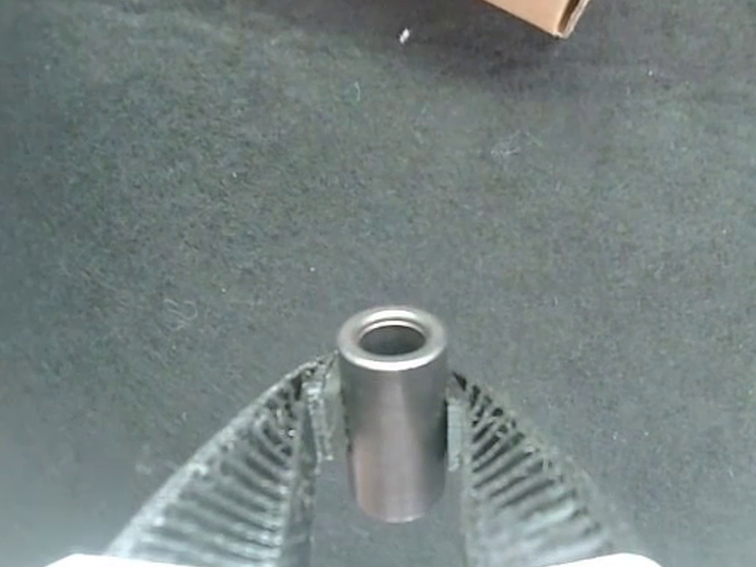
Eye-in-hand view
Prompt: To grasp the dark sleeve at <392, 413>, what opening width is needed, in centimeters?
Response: Roughly 1.9 cm

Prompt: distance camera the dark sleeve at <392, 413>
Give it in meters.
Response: Roughly 0.116 m

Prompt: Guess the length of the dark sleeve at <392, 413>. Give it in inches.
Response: Roughly 1.6 in

